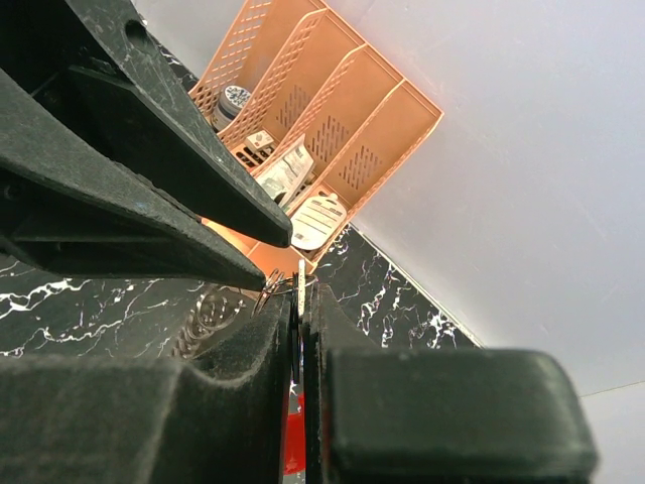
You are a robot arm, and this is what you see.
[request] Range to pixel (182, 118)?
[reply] 4.9 in
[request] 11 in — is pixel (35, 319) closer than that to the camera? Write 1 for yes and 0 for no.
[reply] 0
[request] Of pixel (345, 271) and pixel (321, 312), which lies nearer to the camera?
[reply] pixel (321, 312)
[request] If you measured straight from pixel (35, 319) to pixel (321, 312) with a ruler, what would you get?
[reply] 18.0 in
